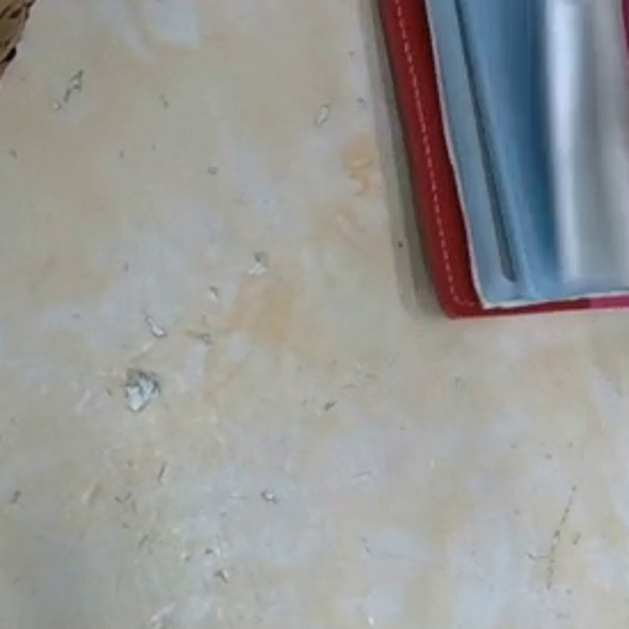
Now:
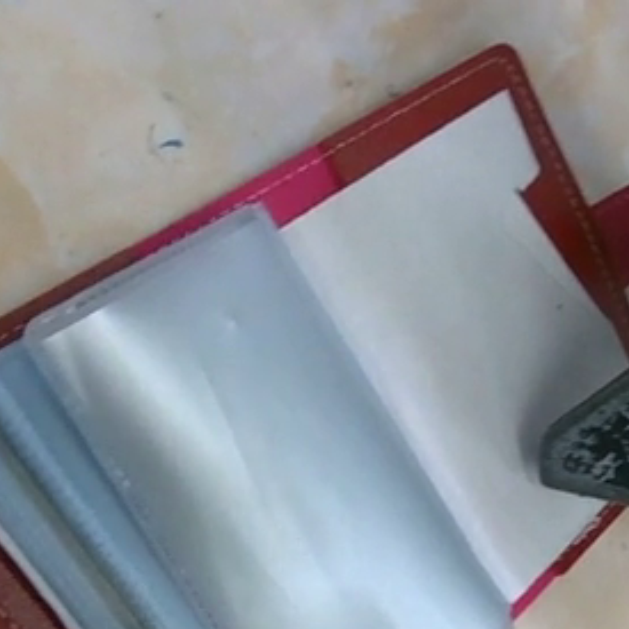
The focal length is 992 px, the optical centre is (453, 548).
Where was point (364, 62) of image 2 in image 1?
out of view
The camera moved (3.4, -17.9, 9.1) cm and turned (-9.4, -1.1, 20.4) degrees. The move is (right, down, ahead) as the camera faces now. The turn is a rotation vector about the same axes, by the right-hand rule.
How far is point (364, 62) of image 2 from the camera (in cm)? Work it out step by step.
Match in image 1: out of view, so can't triangulate
Depth by eye ≈ 20.4 cm
